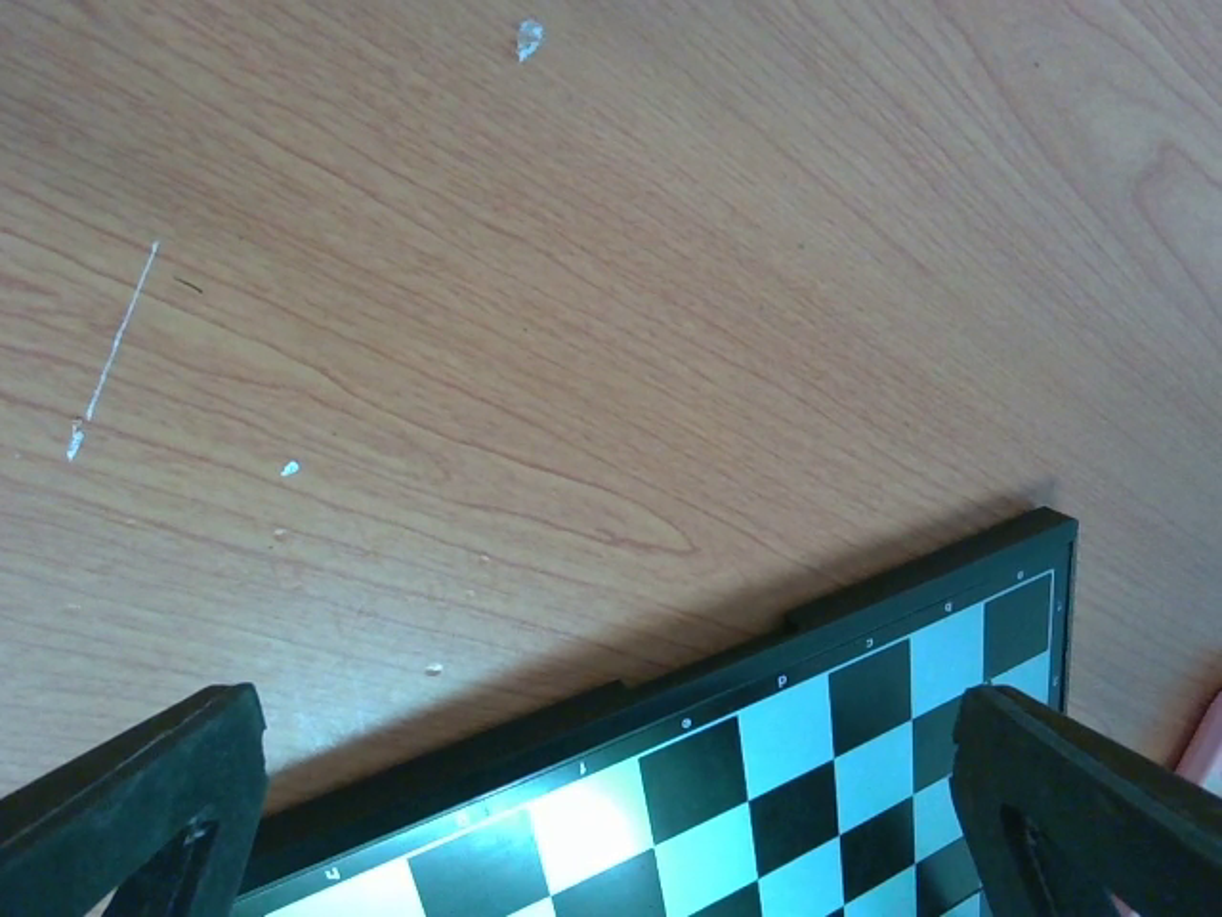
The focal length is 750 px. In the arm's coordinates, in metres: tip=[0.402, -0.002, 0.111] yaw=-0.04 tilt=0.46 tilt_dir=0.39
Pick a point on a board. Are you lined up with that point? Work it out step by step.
Board: at (791, 793)
Spot straight below the gripper: (446, 516)
Gap right in the picture ≈ 0.096 m
Gap up in the picture ≈ -0.096 m
Picture right, in the arm's axes = (cos(yaw), sin(yaw)) = (cos(-0.04), sin(-0.04)) = (0.999, -0.040)
Picture up, in the arm's axes = (-sin(yaw), cos(yaw)) = (0.040, 0.999)
Move = gap right * picture right + gap up * picture up = 0.096 * (0.999, -0.040) + (-0.096) * (0.040, 0.999) = (0.092, -0.100) m
New position = tip + move = (0.402, -0.002) + (0.092, -0.100) = (0.494, -0.102) m
Length of the move = sqrt(0.092^2 + (-0.100)^2) = 0.136 m
Lined up (within 0.02 m)? 0.136 >= 0.02, so no
